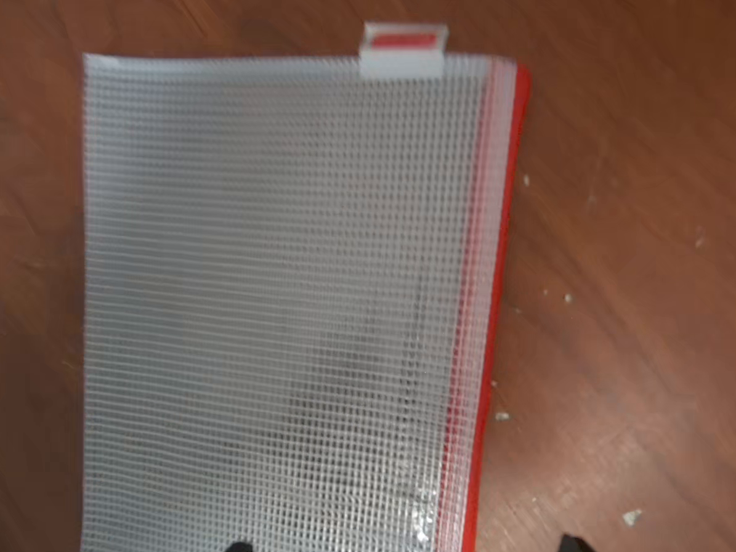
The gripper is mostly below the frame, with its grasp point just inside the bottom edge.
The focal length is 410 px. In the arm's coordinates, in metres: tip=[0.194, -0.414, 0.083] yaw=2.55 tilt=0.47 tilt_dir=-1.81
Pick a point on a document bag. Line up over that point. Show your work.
Document bag: pixel (276, 323)
Where the gripper would land: (444, 444)
Gap right in the picture ~ -0.070 m
Gap up in the picture ~ 0.045 m
Picture right, in the arm's axes = (cos(yaw), sin(yaw)) = (cos(2.55), sin(2.55)) = (-0.830, 0.558)
Picture up, in the arm's axes = (-sin(yaw), cos(yaw)) = (-0.558, -0.830)
Move = gap right * picture right + gap up * picture up = -0.070 * (-0.830, 0.558) + 0.045 * (-0.558, -0.830) = (0.033, -0.076) m
New position = tip + move = (0.194, -0.414) + (0.033, -0.076) = (0.227, -0.490) m
Distance to move = sqrt(0.033**2 + (-0.076)**2) = 0.083 m
Already lined up (within 0.02 m)? 0.083 >= 0.02, so no
